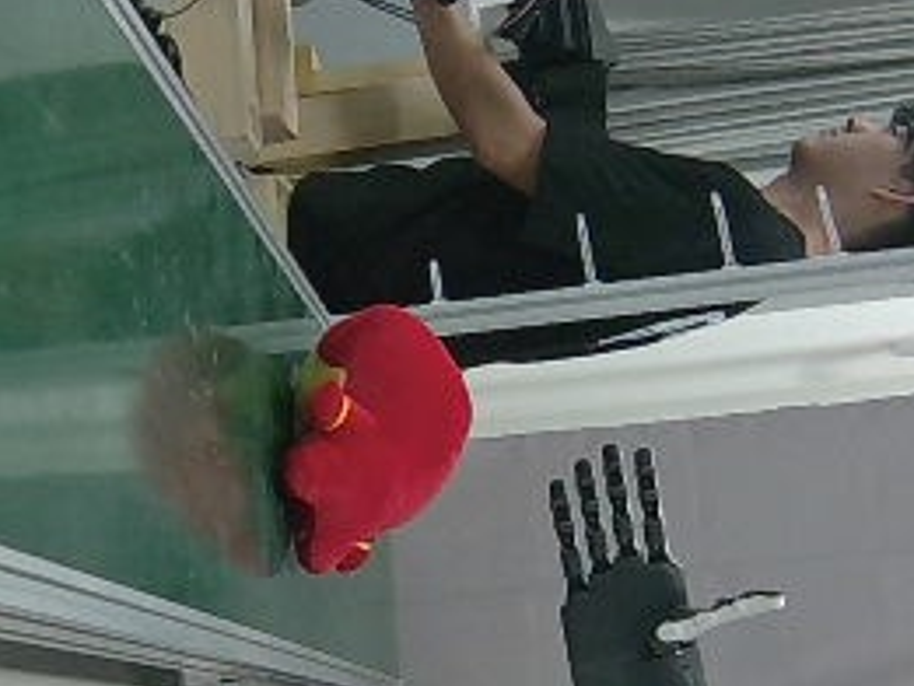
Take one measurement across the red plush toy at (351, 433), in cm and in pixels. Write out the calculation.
True span ≈ 11.5 cm
Opposite edges: (299, 381), (423, 505)
Span in the image = √((423 - 299)² + (505 - 381)²) = 175 px
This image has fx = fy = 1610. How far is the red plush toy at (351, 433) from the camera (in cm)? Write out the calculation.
Distance = focal length · true span / span in the image = 1610 · 11.5 / 175 = 105.8 cm
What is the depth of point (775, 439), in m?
1.722
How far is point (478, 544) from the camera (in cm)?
176.7
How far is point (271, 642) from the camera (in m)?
0.928
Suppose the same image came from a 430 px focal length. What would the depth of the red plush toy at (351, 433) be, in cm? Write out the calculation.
Distance = focal length · true span / span in the image = 430 · 11.5 / 175 = 28.3 cm
